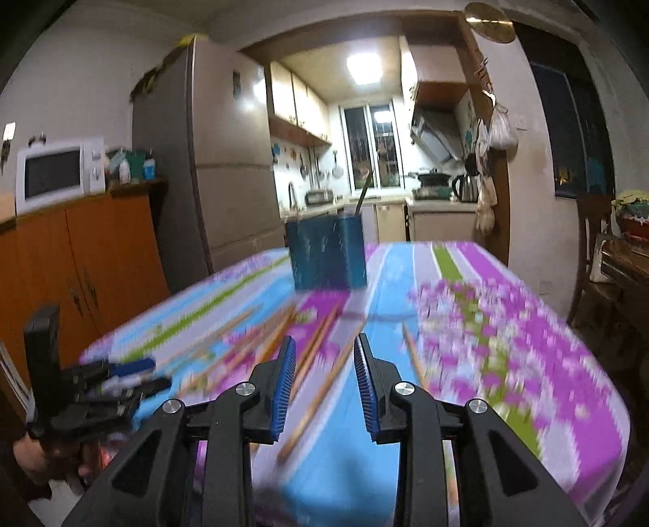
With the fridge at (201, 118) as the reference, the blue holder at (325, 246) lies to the right in the picture.
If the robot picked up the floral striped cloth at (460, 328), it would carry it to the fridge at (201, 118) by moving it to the left in the frame.
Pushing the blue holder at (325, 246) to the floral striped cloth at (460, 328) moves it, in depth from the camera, closer
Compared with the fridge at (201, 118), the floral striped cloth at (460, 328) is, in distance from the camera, closer.
